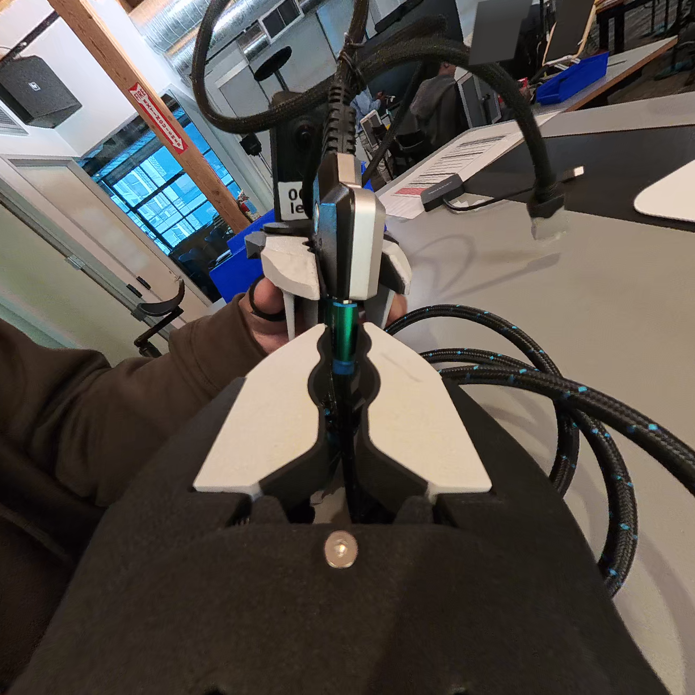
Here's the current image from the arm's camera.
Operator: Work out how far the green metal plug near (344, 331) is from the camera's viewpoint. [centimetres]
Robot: 12.3 centimetres.
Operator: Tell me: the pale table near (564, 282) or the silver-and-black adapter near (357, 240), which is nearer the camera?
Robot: The silver-and-black adapter.
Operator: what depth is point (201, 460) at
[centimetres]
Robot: 6.9 centimetres.
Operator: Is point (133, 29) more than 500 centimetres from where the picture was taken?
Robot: No.
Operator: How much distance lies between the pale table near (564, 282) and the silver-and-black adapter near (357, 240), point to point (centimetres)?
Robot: 18.9 centimetres.
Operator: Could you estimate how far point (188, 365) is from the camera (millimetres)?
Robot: 301 millimetres.
